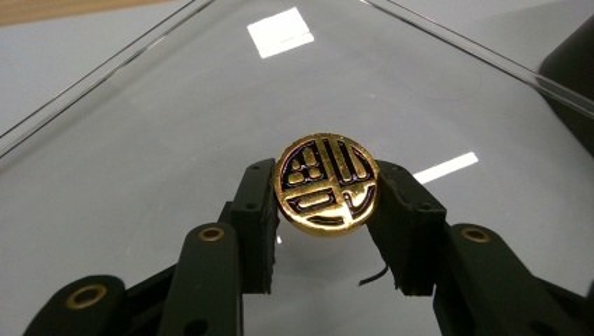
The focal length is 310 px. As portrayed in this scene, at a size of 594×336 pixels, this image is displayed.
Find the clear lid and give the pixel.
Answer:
[175, 119]

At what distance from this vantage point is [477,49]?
0.198 metres

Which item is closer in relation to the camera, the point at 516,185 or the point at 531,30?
the point at 516,185

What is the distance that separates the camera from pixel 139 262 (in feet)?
0.413

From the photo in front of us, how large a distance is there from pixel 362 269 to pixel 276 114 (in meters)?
0.088

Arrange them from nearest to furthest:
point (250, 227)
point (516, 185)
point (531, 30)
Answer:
1. point (250, 227)
2. point (516, 185)
3. point (531, 30)

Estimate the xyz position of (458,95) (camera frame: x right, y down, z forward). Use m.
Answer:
(0.096, -0.043, 0.179)

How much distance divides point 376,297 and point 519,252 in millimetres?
74

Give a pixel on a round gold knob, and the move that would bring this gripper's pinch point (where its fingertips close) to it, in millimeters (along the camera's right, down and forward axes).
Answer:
(327,184), offset (-2, -3, -32)

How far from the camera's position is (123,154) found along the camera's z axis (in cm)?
14.6

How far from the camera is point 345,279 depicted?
130mm

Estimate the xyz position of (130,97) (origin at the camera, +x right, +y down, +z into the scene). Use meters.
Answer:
(-0.088, -0.038, 0.160)

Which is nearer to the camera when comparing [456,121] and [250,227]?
[250,227]

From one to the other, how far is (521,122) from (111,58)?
0.780 feet

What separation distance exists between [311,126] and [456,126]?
8.2cm

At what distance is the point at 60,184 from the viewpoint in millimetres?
138

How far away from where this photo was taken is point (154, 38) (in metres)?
0.178

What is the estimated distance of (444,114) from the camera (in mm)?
173

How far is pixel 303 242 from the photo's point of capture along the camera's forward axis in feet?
0.444
